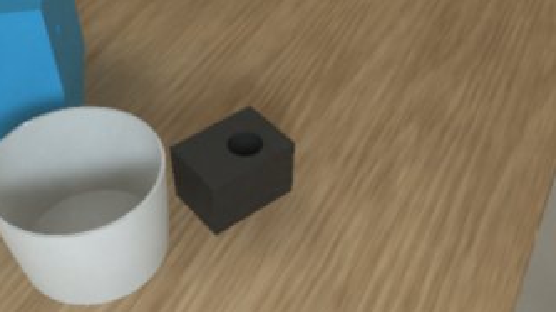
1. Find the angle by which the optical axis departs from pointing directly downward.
~46 degrees.
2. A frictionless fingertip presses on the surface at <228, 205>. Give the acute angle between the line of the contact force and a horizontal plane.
~0 degrees.
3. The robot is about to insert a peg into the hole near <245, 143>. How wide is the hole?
~2.4 centimeters.
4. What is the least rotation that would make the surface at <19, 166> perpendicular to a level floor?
~3 degrees.
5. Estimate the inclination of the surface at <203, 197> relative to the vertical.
~0 degrees.
